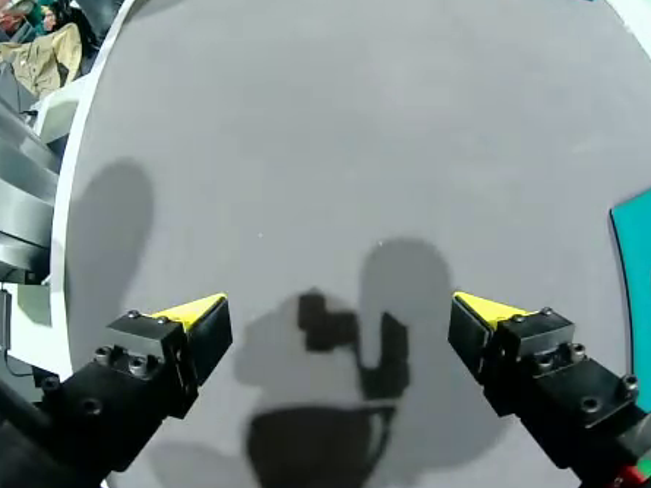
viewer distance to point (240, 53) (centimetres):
30.0
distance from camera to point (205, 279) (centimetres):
25.4
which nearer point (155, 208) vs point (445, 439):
point (445, 439)
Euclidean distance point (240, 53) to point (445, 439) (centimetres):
44.5
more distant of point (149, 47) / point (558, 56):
point (149, 47)
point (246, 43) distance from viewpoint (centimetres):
30.3
